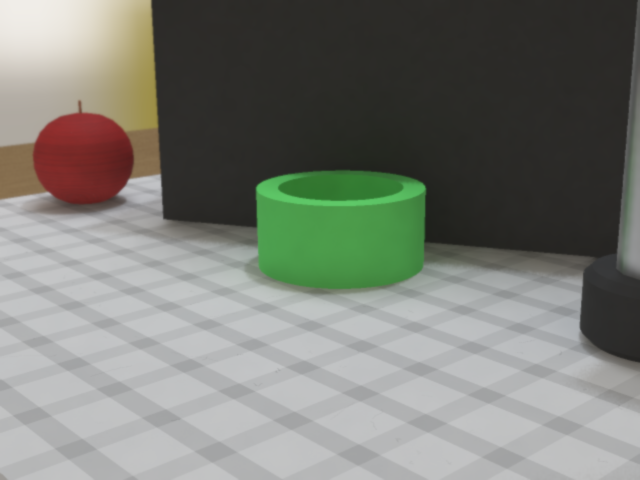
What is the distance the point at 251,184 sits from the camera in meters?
0.63

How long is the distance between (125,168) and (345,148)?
20.0 centimetres

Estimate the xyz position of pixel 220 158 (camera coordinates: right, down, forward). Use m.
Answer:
(-0.069, -0.057, 0.634)

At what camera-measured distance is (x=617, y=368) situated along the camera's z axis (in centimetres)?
40.3

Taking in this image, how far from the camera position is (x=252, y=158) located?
0.63m

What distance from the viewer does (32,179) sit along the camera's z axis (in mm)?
4175

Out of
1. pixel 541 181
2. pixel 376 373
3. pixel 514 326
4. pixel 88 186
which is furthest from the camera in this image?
pixel 88 186

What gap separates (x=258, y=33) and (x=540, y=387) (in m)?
0.32

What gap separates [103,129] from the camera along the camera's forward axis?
0.70 meters

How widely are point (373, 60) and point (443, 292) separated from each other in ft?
0.54

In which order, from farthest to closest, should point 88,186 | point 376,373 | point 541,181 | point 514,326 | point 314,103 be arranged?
point 88,186
point 314,103
point 541,181
point 514,326
point 376,373

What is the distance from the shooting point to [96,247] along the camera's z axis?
0.60m

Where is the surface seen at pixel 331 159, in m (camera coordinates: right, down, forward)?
(0.008, -0.054, 0.606)

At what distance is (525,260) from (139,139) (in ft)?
16.06

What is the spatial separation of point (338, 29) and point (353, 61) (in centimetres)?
2.2

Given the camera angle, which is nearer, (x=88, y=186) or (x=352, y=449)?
(x=352, y=449)

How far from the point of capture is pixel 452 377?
1.295 ft

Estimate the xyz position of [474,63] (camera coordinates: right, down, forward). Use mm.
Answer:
(95, -108, 557)

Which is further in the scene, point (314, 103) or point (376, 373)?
point (314, 103)

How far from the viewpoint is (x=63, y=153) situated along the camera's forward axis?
0.68m

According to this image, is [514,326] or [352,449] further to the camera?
[514,326]

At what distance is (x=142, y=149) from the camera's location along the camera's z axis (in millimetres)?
4942

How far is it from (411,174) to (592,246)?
12.2 cm
